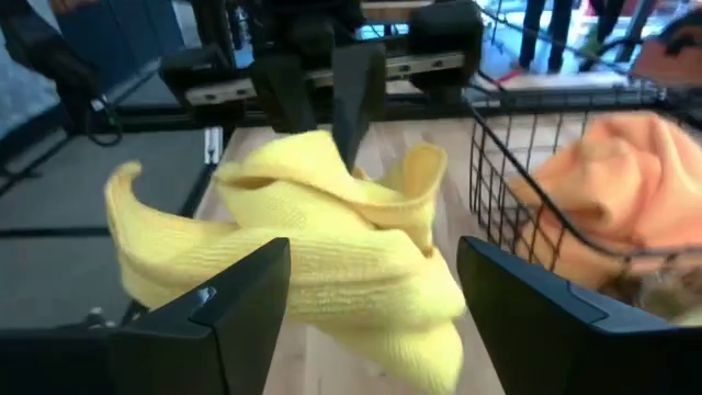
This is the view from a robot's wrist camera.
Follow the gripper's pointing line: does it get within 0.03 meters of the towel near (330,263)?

yes

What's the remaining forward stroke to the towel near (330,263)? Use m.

about 0.010 meters

